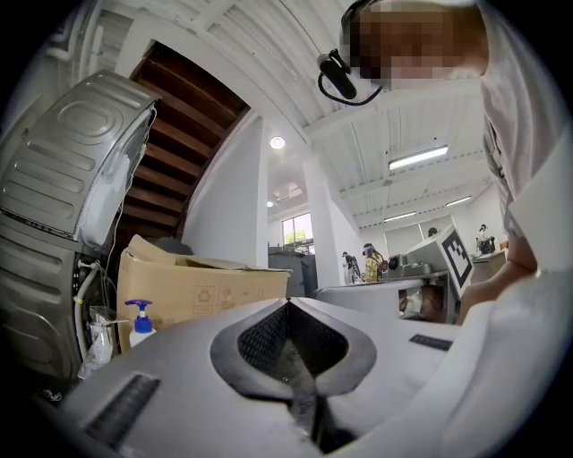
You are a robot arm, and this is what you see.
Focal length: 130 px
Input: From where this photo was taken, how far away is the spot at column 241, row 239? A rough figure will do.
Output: Around 89 cm.
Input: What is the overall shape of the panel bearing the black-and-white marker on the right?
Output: Roughly rectangular
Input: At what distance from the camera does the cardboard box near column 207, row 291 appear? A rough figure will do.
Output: The cardboard box near column 207, row 291 sits about 28 cm away.
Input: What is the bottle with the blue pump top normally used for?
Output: It is normally used for dispensing a liquid, such as soap or lotion.
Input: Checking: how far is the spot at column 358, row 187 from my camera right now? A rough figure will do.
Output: Maybe 294 cm.
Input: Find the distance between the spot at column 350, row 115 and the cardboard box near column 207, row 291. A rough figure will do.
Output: Roughly 209 cm.
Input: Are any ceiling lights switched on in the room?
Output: Yes, several ceiling lights are switched on.
